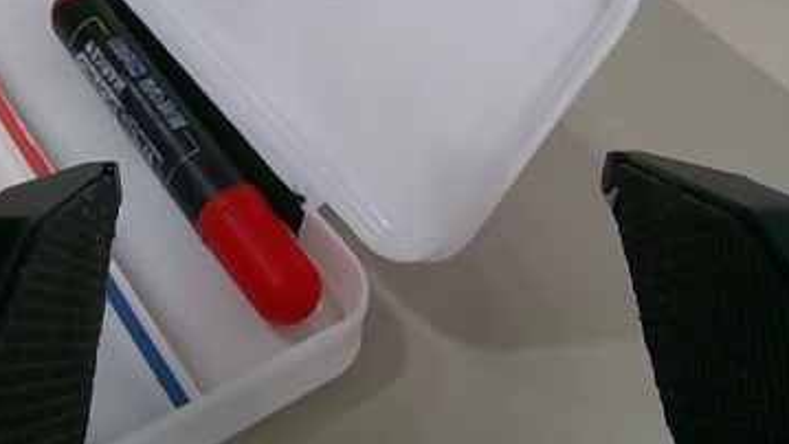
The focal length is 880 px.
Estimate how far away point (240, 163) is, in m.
0.185
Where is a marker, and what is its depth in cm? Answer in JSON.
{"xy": [251, 242], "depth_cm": 17.2}
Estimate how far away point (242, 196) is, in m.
0.179
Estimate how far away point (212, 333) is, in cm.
17.1
